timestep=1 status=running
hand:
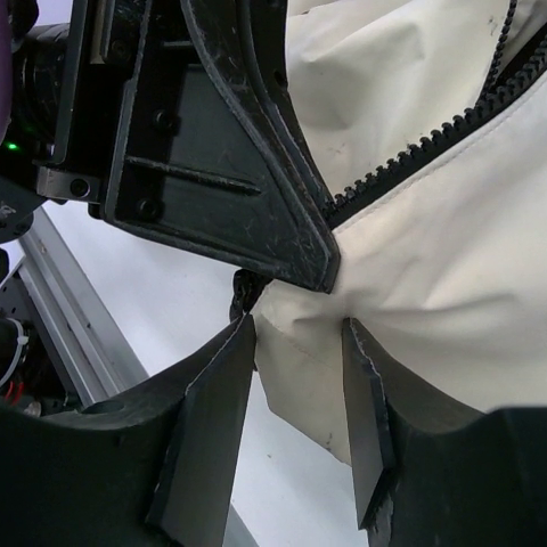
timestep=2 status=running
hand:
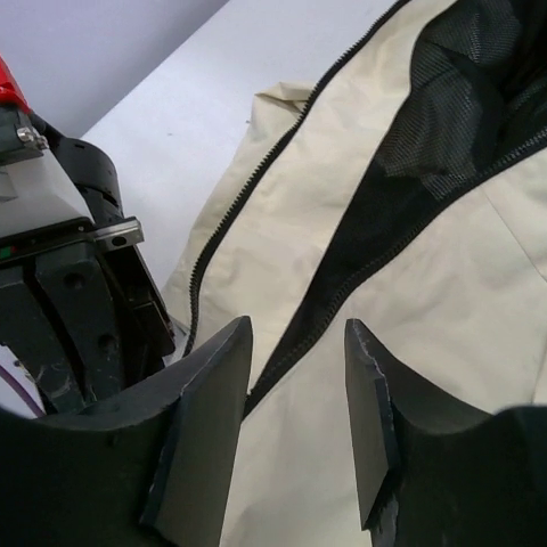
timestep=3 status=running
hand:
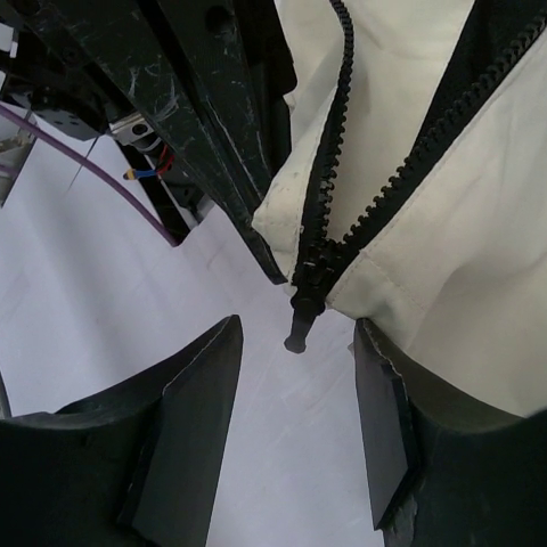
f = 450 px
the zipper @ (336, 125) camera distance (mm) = 138
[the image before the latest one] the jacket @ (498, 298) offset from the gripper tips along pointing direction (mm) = 82
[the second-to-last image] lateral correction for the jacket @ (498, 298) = right
